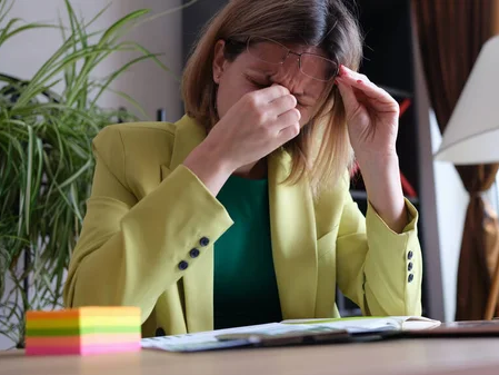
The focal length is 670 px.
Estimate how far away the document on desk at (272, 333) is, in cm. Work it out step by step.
Edge pixels: (140, 342), (439, 324)
True span ~ 24.5 cm
Span in pixels = sqrt((439 - 140)**2 + (342 - 324)**2) = 300 px
Depth = focal length * true span / span in pixels = 670 * 24.5 / 300 = 54.7 cm
